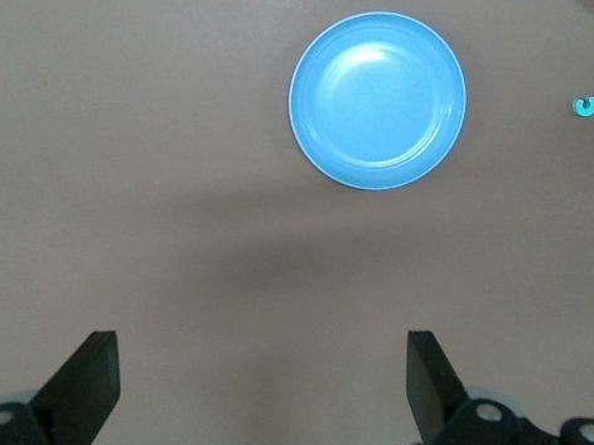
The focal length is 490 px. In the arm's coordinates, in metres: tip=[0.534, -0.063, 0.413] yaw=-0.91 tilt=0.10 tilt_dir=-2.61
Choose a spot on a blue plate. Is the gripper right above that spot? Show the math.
Blue plate: at (376, 95)
Spot straight below the gripper: (291, 142)
Error right in the image ≈ 0.099 m
Error up in the image ≈ 0.054 m
Image right, in the arm's axes = (cos(yaw), sin(yaw)) = (cos(-0.91), sin(-0.91)) = (0.614, -0.790)
Image up, in the arm's axes = (-sin(yaw), cos(yaw)) = (0.790, 0.614)
Move = error right · image right + error up · image up = 0.099 · (0.614, -0.790) + 0.054 · (0.790, 0.614) = (0.103, -0.045) m
New position = tip + move = (0.534, -0.063) + (0.103, -0.045) = (0.637, -0.108) m
Length of the move = √(0.103² + (-0.045)²) = 0.112 m
Lined up (within 0.02 m)? 0.112 ≥ 0.02, so no
